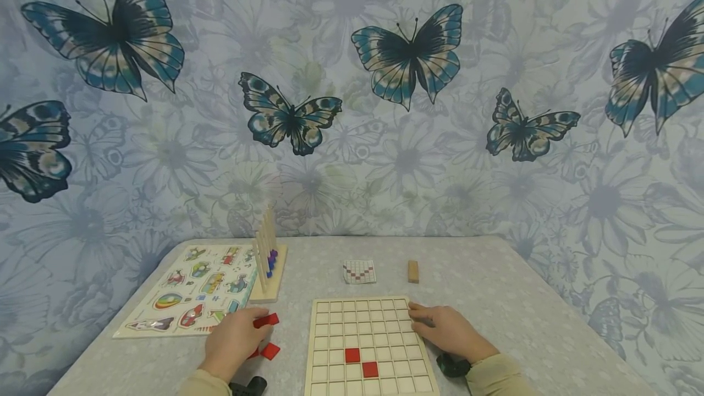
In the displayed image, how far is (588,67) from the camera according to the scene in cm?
58.9

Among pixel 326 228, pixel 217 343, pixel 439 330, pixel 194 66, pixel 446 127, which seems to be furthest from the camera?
pixel 326 228

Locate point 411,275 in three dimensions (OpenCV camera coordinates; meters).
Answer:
(0.132, 0.229, 0.680)

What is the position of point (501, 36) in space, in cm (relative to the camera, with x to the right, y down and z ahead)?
(30.8, -38.8, 57.4)

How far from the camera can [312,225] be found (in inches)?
31.75

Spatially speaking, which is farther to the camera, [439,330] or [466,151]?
[466,151]

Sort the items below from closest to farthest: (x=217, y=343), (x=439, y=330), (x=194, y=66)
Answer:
(x=217, y=343) < (x=439, y=330) < (x=194, y=66)

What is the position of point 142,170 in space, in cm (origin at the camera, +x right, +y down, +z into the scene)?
(-52.5, -7.0, 63.9)

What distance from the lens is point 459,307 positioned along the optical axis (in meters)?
0.604

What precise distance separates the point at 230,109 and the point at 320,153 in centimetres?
23.3

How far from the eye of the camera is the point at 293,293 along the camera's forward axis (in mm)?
613

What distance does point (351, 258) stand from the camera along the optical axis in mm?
728

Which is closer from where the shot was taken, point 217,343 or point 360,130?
point 217,343

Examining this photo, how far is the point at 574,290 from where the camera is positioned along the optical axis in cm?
60.8

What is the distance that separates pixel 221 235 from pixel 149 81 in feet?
1.526

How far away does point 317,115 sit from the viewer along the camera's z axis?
637 millimetres

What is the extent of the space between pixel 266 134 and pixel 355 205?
31.4 centimetres

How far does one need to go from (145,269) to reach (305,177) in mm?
475

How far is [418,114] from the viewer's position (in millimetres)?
650

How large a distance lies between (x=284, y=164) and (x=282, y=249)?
26.6 cm

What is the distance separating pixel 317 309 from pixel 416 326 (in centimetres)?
21.1

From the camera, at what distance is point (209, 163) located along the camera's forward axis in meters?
0.662

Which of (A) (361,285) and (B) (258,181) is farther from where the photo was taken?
(B) (258,181)
